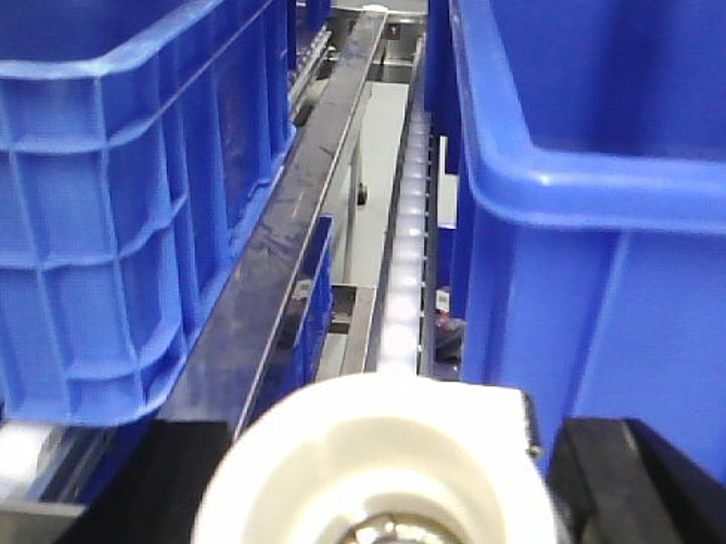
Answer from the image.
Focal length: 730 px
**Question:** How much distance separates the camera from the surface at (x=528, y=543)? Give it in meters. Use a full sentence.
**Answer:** The surface at (x=528, y=543) sits 0.08m from the camera.

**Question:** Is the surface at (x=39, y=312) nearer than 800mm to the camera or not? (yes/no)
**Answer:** yes

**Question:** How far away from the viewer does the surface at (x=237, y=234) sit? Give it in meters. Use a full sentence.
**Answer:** The surface at (x=237, y=234) has a depth from the camera of 0.49m.

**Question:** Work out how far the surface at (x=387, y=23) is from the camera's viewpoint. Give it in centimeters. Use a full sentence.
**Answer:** Seen from the camera, the surface at (x=387, y=23) lies at a depth of 102cm.

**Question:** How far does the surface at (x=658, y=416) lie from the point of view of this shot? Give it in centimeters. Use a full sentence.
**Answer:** The surface at (x=658, y=416) lies at roughly 26cm from the camera.

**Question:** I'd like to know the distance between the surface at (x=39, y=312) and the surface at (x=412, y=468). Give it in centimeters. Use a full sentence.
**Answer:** The Euclidean distance from the surface at (x=39, y=312) to the surface at (x=412, y=468) measures 27cm.

